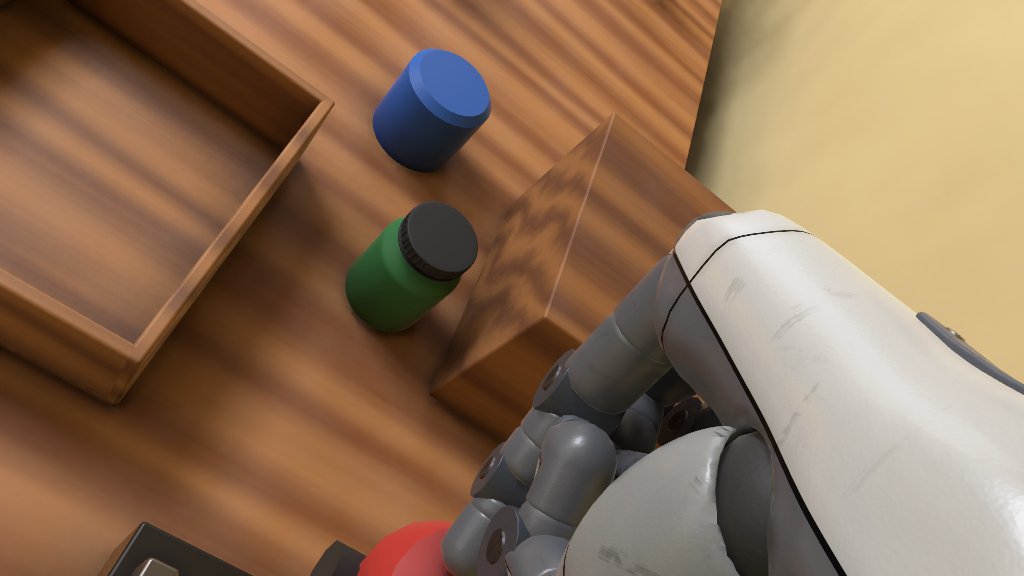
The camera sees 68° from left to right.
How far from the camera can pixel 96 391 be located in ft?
1.319

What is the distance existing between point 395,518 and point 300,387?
0.101 meters

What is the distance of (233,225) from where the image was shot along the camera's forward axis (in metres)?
0.421

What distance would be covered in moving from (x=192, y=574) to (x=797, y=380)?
1.057 ft

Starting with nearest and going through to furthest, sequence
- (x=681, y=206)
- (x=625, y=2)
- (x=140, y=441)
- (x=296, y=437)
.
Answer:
1. (x=140, y=441)
2. (x=296, y=437)
3. (x=681, y=206)
4. (x=625, y=2)

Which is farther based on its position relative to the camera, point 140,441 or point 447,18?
point 447,18

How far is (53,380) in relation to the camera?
0.402 m

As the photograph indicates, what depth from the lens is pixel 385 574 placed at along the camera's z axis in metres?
0.172

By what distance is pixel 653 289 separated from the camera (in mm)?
146

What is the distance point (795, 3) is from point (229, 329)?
107.2 centimetres

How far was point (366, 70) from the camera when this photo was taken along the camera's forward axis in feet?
2.056

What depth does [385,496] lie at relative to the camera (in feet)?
1.572

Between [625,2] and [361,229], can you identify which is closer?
[361,229]

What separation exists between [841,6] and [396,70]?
723 mm

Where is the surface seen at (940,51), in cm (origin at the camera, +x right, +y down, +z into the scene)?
(45.1, -24.9, 80.1)

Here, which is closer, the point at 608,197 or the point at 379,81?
the point at 608,197

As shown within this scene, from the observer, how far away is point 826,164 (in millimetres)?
857

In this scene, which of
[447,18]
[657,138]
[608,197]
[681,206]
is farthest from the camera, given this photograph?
[657,138]

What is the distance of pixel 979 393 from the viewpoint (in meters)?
0.083

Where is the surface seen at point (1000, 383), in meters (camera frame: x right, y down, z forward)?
(0.056, 0.011, 0.088)

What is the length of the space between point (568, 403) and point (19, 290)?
0.302m

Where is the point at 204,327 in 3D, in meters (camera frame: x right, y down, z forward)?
(-0.186, 0.024, 0.460)

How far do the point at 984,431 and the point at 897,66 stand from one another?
906 millimetres
